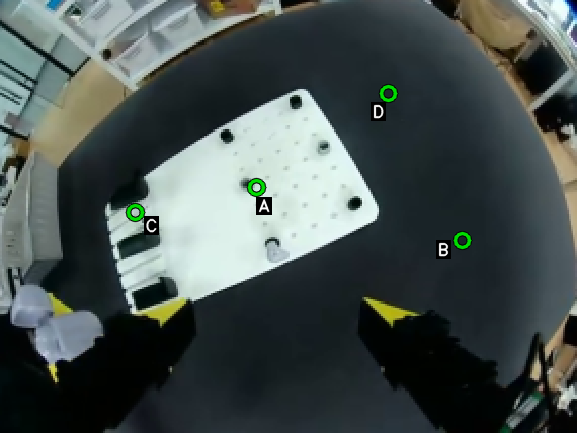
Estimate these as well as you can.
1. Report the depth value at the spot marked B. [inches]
7.4
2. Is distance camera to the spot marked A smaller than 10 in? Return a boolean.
True
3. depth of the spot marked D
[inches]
8.7
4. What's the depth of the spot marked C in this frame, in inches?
9.2
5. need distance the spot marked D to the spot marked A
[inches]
7.3
